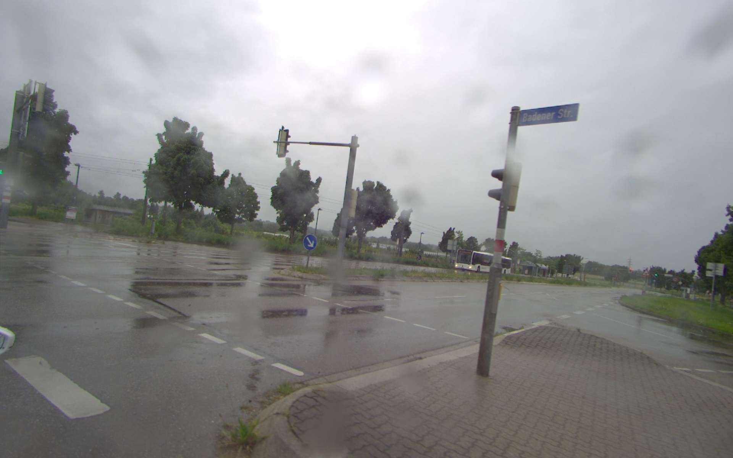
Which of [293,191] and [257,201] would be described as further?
[257,201]

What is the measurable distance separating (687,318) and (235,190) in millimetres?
47543

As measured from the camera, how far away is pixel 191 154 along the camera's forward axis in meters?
31.2

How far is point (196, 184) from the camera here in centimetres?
3021

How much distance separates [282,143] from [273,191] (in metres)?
20.5

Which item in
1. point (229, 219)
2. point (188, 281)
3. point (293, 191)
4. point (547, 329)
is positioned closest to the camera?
point (547, 329)

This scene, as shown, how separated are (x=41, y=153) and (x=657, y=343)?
38.2 m

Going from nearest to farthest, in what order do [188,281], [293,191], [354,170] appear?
[188,281], [354,170], [293,191]

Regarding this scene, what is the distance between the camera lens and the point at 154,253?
15.5m

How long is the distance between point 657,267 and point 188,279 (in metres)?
41.8

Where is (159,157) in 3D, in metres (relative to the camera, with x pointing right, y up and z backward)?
(-17.18, 6.46, -30.94)

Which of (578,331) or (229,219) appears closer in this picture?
(578,331)

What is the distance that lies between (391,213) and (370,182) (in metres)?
4.46

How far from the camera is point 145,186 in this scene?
97.9 ft

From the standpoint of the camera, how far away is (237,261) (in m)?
17.1

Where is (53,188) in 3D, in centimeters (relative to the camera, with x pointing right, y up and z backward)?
(-2502, 386, -2995)

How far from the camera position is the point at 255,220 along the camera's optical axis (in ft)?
171

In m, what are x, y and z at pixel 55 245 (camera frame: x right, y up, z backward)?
(-11.06, -0.22, -13.33)

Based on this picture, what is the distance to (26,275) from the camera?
7.49m

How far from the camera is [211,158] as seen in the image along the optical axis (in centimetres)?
3360

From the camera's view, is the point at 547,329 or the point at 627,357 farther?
the point at 547,329

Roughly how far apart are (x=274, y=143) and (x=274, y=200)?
19936mm

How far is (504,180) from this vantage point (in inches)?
194
